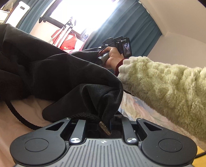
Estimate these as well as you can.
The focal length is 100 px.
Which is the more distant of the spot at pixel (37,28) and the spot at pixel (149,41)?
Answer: The spot at pixel (149,41).
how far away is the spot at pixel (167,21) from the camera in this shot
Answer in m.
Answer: 1.52 meters.
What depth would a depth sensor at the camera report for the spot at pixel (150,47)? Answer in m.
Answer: 2.10 meters.
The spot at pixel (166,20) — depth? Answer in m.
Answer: 1.54 meters.
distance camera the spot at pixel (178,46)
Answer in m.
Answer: 1.52 meters.
